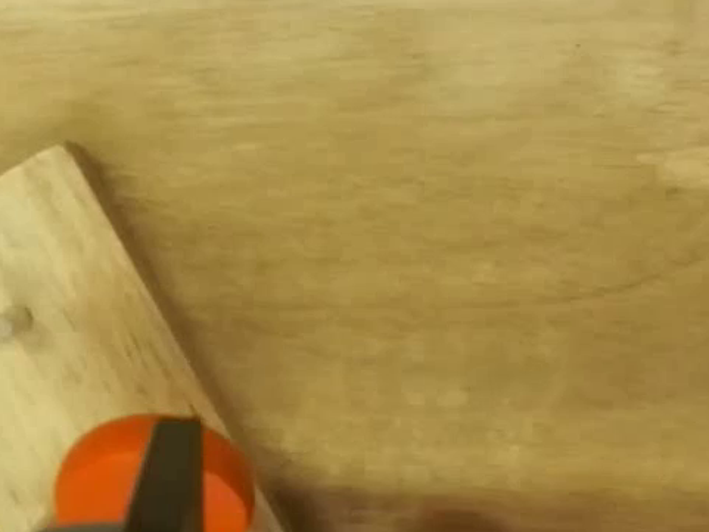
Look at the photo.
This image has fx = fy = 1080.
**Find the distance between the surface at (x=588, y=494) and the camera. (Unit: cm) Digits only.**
23.4

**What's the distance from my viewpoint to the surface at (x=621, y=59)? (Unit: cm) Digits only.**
22.8

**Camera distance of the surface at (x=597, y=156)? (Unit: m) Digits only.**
0.229

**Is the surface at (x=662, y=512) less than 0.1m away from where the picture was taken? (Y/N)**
N

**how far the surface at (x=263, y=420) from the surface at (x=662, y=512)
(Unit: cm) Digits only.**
8.8

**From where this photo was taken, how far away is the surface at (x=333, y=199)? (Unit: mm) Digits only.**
230

